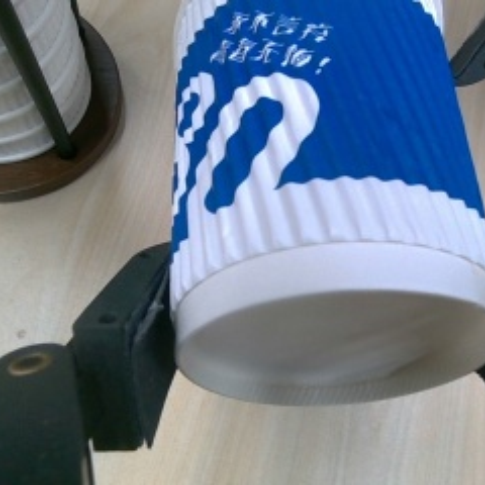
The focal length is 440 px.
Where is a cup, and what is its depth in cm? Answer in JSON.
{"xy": [336, 277], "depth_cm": 5.9}
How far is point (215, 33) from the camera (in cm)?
8.0
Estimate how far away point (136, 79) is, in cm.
22.7
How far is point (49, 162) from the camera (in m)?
0.191
